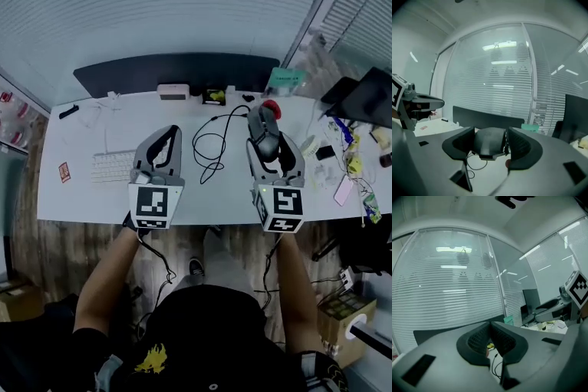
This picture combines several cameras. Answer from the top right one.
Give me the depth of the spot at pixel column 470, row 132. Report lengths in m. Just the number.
0.09
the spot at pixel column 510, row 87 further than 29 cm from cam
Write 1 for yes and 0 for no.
1
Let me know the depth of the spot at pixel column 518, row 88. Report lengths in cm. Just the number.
49
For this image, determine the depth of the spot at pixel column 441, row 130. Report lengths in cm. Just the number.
47
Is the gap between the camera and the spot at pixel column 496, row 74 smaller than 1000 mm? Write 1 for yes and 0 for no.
1
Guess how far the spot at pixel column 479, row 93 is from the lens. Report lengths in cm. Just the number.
62
